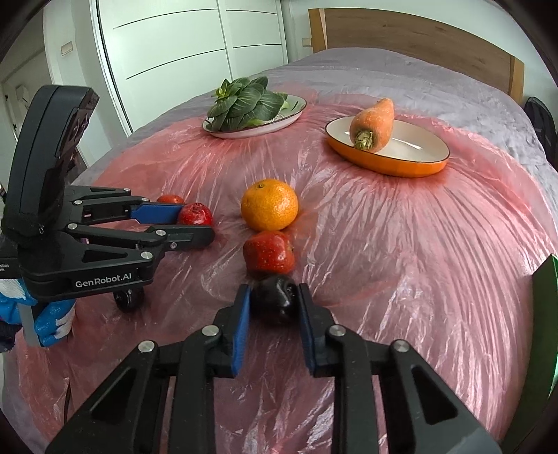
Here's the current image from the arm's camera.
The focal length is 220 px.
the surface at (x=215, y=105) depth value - 0.298m
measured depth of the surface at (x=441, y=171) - 0.187m
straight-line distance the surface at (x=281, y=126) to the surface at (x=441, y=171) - 0.233m
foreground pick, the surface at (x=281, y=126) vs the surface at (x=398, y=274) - The surface at (x=398, y=274)
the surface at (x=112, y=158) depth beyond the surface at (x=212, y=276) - 0.221m
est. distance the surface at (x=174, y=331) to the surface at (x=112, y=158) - 0.456m
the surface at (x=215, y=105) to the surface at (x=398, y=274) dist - 0.343m
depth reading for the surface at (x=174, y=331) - 0.118m
